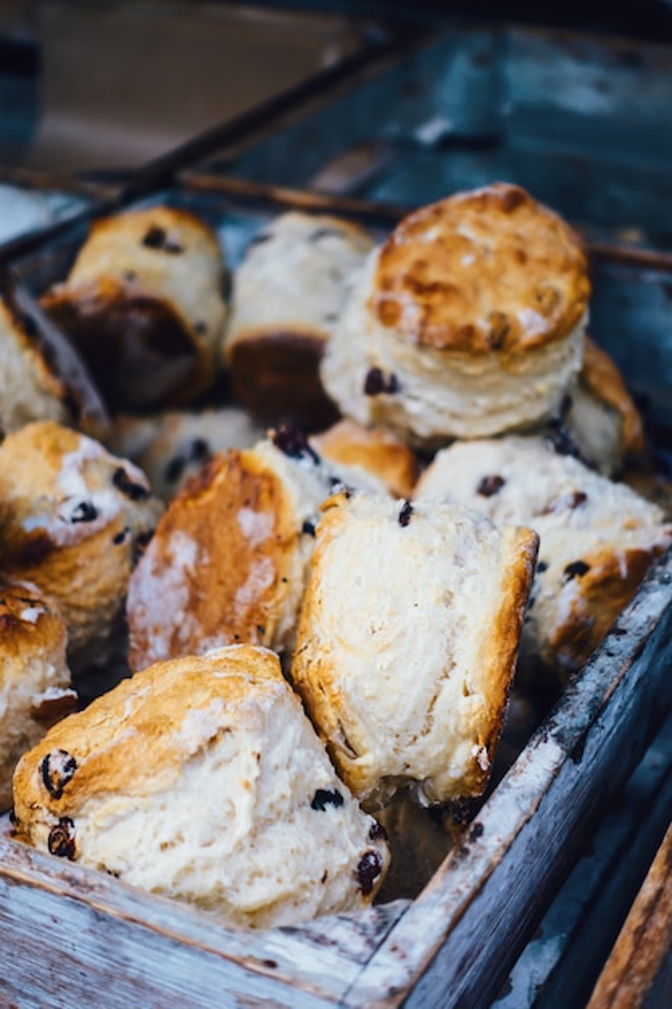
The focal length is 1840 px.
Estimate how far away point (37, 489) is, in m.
0.448
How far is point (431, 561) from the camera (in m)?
0.383
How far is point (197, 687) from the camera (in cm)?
36.5
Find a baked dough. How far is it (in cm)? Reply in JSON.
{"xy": [205, 795], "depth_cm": 35.3}
